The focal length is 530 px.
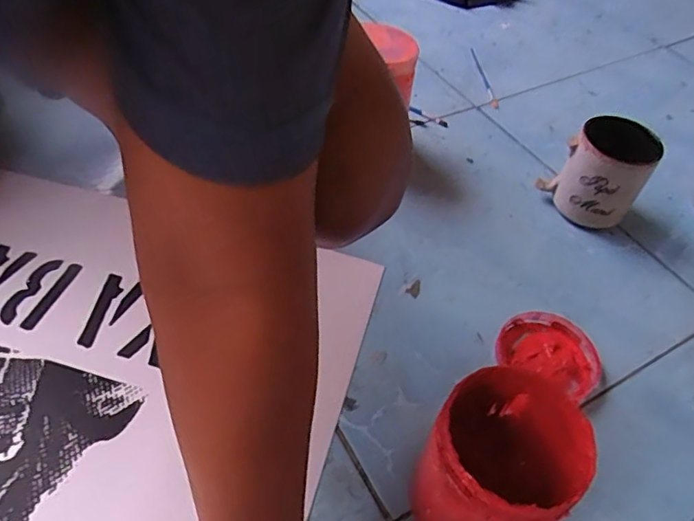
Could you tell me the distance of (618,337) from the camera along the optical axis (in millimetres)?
501

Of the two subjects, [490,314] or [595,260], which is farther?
[595,260]

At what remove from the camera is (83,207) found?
574 millimetres

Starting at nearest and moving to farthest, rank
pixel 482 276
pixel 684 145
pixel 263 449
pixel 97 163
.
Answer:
pixel 263 449, pixel 482 276, pixel 97 163, pixel 684 145

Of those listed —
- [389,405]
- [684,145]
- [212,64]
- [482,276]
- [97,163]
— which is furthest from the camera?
[684,145]

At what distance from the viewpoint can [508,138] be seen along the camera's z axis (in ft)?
2.26

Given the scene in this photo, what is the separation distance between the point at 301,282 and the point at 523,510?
17.0 centimetres

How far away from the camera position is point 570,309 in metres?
0.52

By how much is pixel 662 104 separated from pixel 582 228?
33.4 centimetres

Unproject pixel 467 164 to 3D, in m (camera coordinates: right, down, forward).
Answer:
(0.152, -0.121, 0.662)

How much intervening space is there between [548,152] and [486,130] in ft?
0.28

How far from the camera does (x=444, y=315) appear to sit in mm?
514

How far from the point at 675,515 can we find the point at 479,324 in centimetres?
20.9

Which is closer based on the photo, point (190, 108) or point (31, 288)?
point (190, 108)

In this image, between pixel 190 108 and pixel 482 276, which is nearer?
pixel 190 108

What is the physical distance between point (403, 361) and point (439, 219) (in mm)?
189

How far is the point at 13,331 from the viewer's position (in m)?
0.48

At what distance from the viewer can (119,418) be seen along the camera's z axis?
42.4 cm

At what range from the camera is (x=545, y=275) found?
547 mm

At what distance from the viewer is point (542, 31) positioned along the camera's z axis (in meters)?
0.88

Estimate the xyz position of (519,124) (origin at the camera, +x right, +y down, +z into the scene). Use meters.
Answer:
(0.233, -0.184, 0.709)

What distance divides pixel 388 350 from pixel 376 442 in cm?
8.6

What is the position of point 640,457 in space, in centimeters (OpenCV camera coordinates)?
(23.8, 16.0, 42.7)
